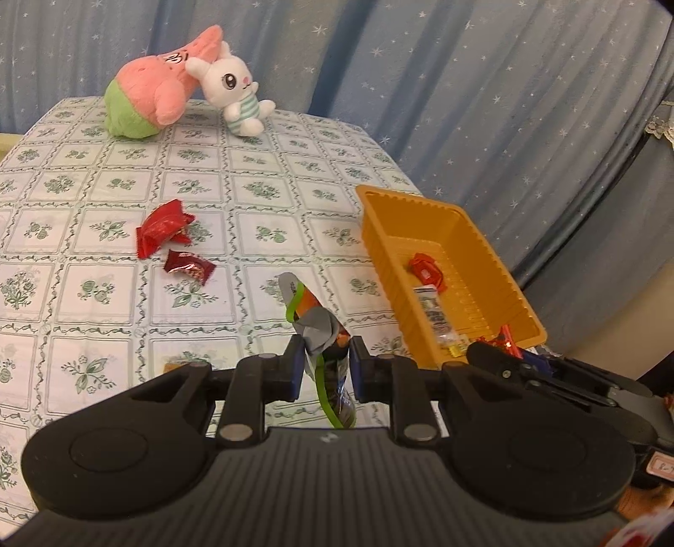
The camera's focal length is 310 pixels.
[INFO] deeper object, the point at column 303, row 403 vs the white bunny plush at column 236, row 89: the white bunny plush at column 236, row 89
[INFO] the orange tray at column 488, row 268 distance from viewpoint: 42.9 cm
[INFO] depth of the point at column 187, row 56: 40.7 cm
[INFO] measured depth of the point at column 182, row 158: 42.7 cm
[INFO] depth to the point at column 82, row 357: 20.0 cm
